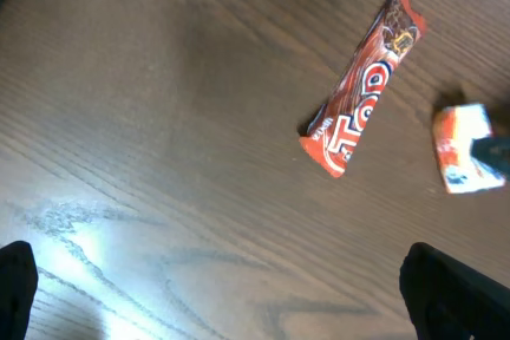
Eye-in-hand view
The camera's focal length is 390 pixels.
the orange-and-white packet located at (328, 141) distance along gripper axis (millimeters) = 222
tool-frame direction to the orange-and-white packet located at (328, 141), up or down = down
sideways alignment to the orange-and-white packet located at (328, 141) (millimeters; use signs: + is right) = +96
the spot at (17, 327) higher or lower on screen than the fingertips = lower
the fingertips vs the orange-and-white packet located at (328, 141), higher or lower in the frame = lower
